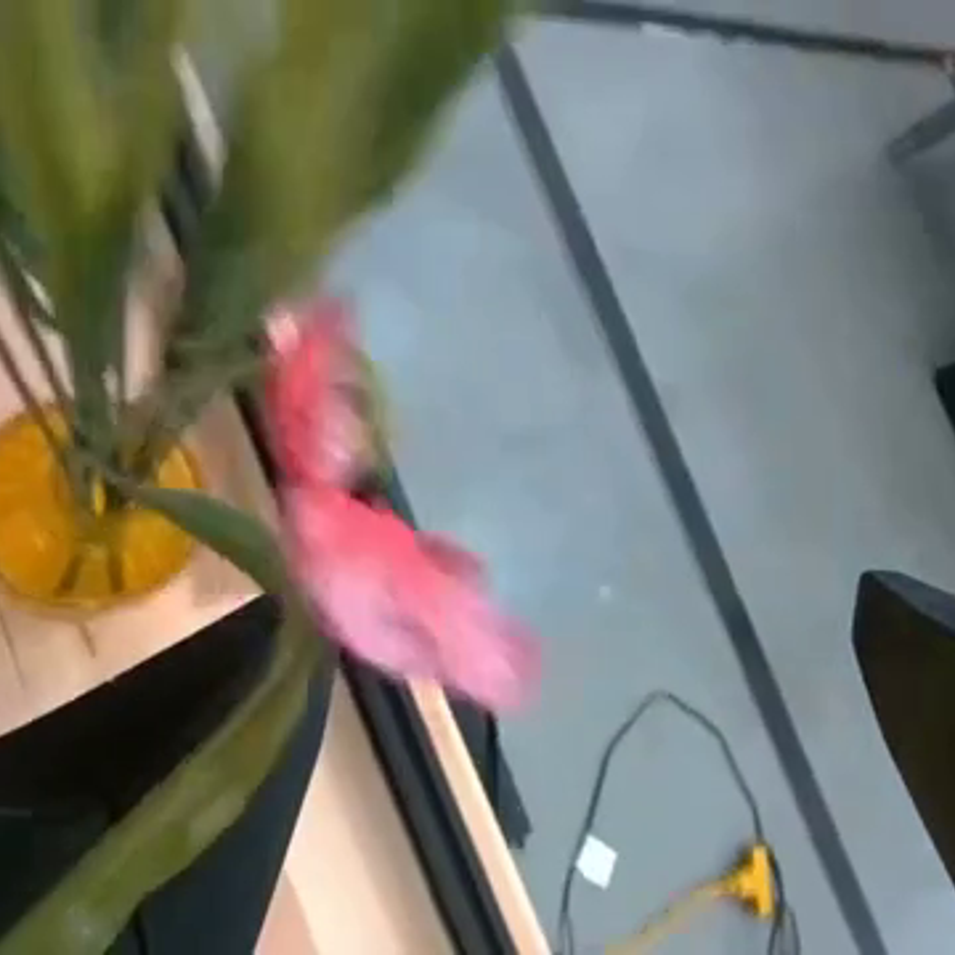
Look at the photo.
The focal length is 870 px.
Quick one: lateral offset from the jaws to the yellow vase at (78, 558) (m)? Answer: Left by 0.158 metres.
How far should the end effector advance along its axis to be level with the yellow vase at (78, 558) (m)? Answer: 0.152 metres.
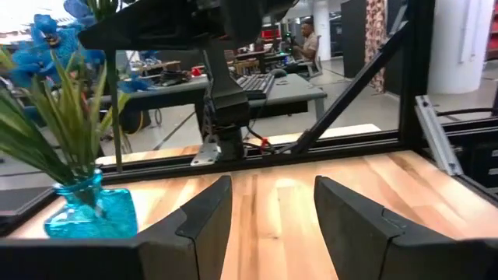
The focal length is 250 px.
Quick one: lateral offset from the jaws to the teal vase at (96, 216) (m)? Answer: Left by 0.181 metres.
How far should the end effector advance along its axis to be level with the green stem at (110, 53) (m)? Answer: 0.103 metres.
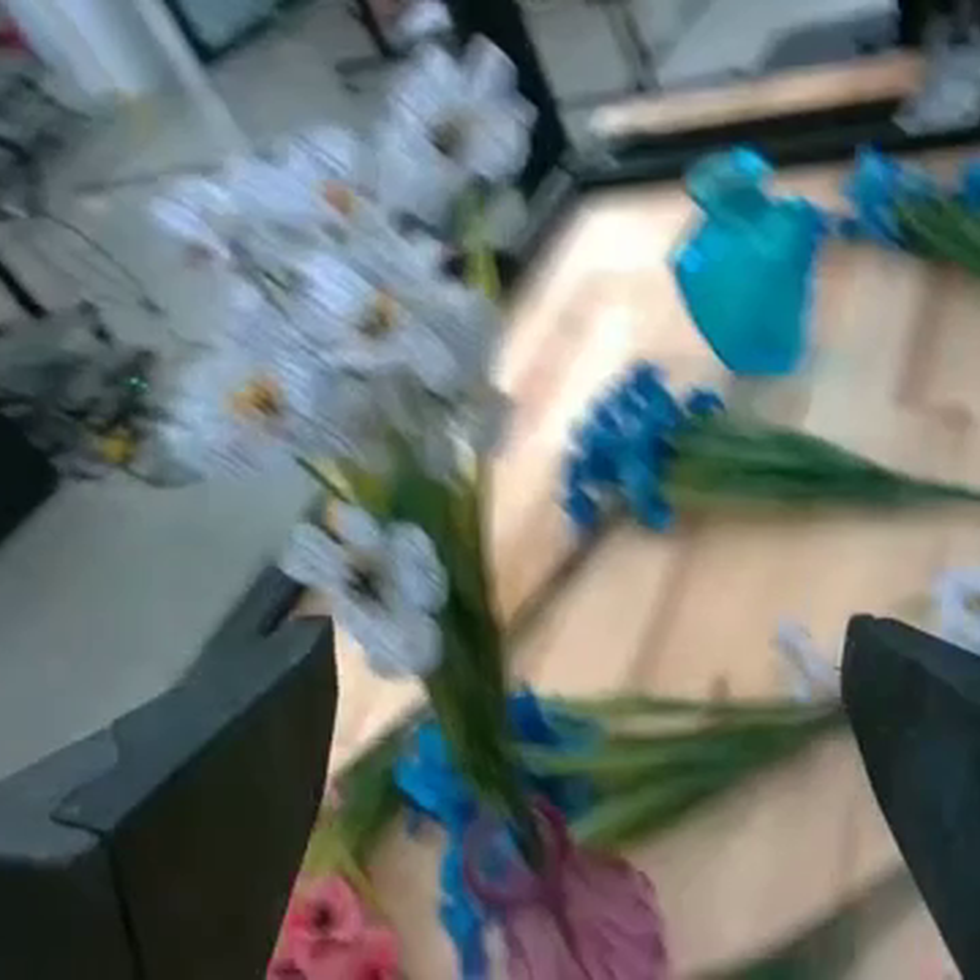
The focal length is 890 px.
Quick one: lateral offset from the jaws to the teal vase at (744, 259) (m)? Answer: Right by 0.119 metres.
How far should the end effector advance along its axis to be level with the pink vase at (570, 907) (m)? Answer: 0.138 metres.
